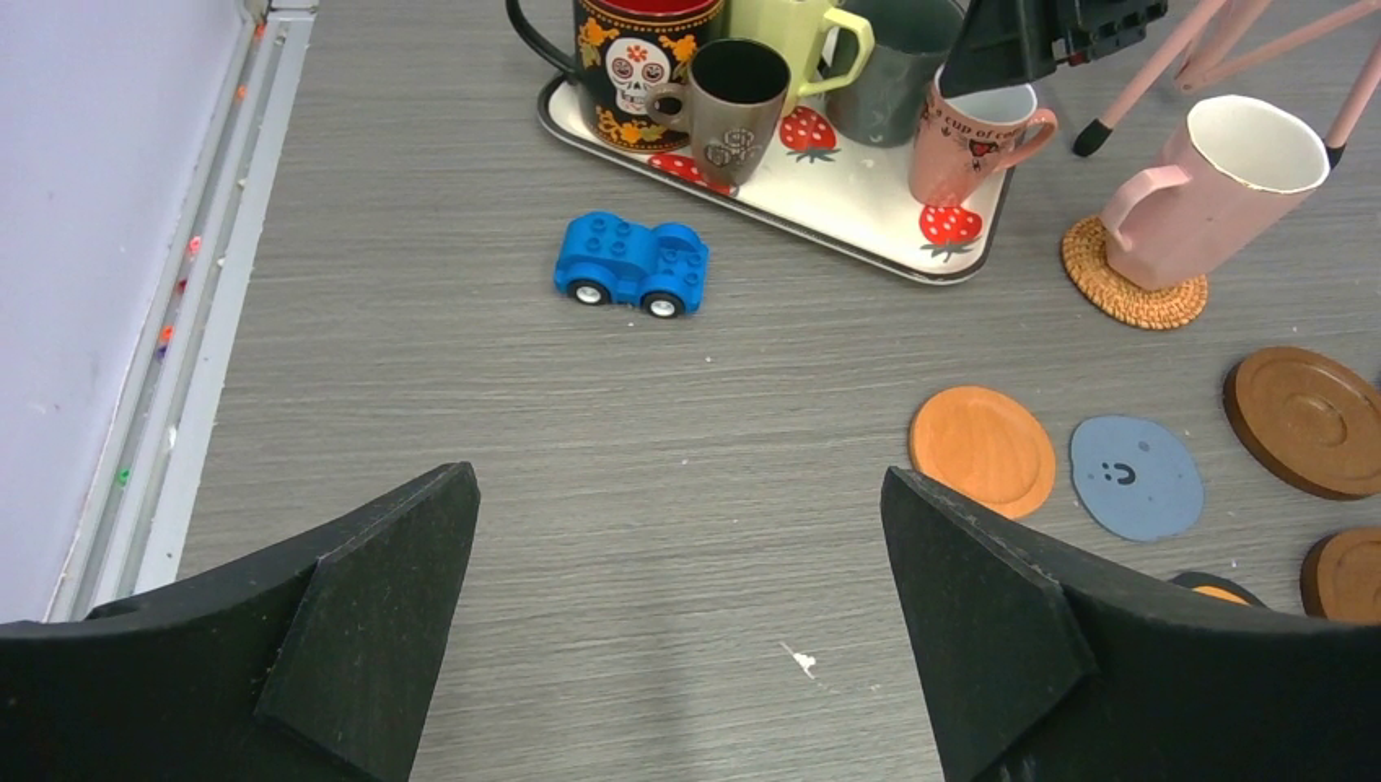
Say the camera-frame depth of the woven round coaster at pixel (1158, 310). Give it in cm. 49.7 cm
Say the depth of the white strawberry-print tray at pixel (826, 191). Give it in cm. 52.9 cm
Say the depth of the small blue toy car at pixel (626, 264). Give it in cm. 43.8 cm
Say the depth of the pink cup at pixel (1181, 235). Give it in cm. 44.5 cm
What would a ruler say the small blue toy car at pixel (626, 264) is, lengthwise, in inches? 3.7 in
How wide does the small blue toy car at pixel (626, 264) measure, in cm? 5.1 cm
